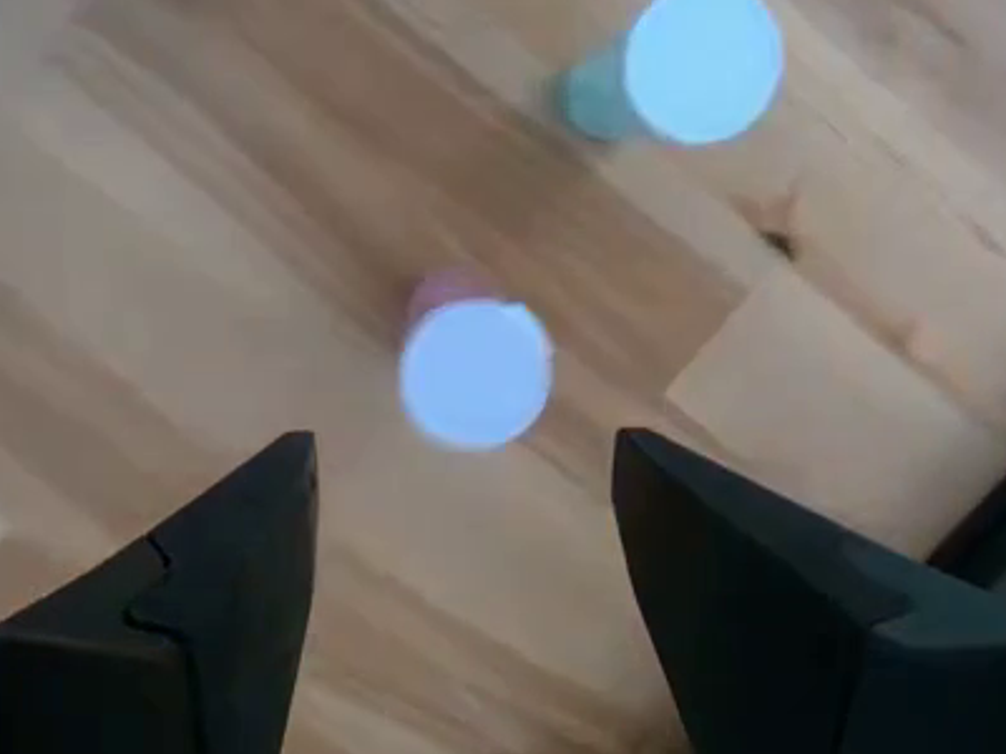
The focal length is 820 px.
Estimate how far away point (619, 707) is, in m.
0.23
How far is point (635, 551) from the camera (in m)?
0.10
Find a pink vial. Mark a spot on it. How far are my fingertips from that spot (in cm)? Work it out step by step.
Where the fingertips would meet: at (482, 463), depth ≈ 10.9 cm
Pink vial: at (476, 368), depth ≈ 14.0 cm
Forward = object depth - fingertip depth = 14.0 - 10.9 = 3.1 cm
Right of the fingertips ≈ 0.2 cm
Down from the fingertips ≈ -1.1 cm
Distance = sqrt(forward^2 + right^2 + down^2) = sqrt(3.1^2 + 0.2^2 + (-1.1)^2) = 3.3 cm
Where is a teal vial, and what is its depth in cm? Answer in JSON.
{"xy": [682, 64], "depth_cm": 13.3}
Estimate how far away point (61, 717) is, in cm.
4.0
